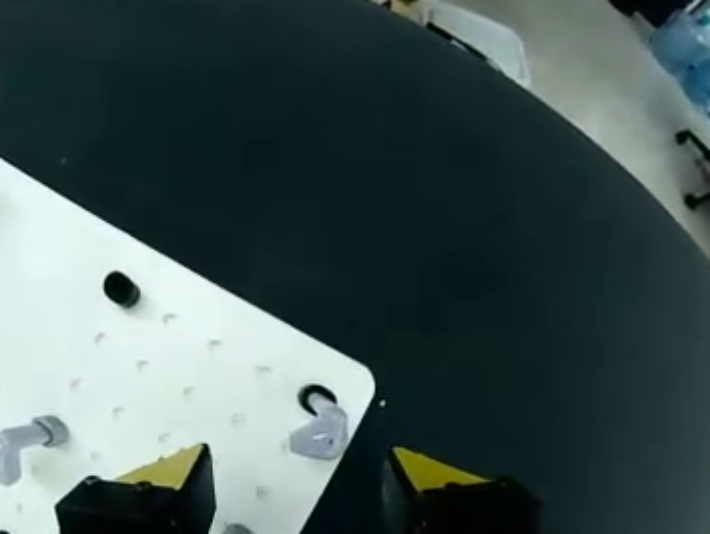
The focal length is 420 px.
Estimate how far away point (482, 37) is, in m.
1.171
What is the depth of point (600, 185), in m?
0.204
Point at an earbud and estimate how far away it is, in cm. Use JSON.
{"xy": [319, 432], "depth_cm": 11.9}
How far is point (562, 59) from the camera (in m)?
1.289
